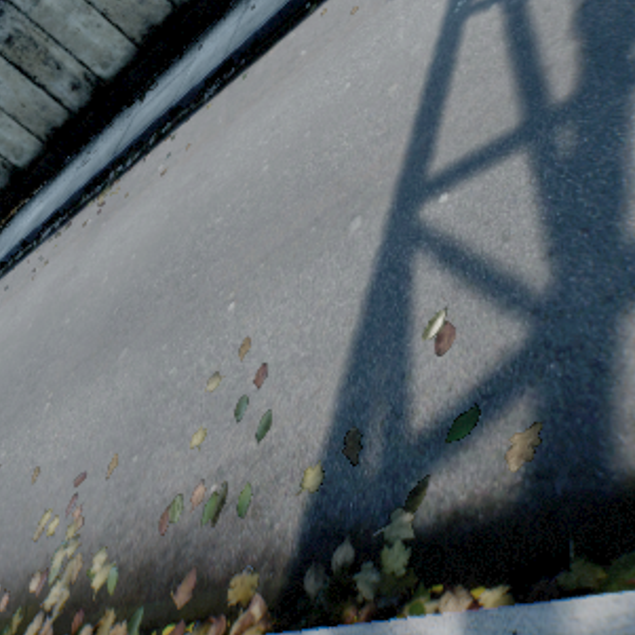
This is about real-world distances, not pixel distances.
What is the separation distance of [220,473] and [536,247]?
2.00m

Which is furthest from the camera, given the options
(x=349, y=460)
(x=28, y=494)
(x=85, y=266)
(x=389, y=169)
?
(x=85, y=266)

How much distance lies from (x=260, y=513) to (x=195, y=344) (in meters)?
1.79

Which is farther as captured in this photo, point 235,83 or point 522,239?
point 235,83

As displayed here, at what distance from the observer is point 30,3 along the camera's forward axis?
11680 millimetres

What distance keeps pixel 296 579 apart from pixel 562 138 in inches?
92.7

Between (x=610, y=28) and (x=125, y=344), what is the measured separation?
14.2 feet

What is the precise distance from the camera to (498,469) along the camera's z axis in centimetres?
261

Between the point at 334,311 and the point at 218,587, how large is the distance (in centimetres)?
151

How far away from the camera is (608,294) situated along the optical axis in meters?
2.69

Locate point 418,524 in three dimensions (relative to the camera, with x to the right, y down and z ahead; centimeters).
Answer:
(35, 74, 272)

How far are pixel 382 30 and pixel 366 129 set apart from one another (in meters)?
1.52

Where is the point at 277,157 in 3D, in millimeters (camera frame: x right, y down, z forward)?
(-370, -1451, 5907)

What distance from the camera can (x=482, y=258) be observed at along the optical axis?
10.8ft

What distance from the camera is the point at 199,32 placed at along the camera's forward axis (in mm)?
11695

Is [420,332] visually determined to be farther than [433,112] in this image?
No

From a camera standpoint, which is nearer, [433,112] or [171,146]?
[433,112]

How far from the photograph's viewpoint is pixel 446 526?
2.63m

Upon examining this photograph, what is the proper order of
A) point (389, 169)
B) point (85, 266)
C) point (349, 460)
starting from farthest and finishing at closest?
point (85, 266)
point (389, 169)
point (349, 460)

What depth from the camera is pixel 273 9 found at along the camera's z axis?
8653 mm

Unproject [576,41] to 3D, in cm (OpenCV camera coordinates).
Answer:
(141, -154, 372)

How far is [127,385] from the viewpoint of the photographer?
17.5 ft

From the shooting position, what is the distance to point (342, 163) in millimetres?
4898
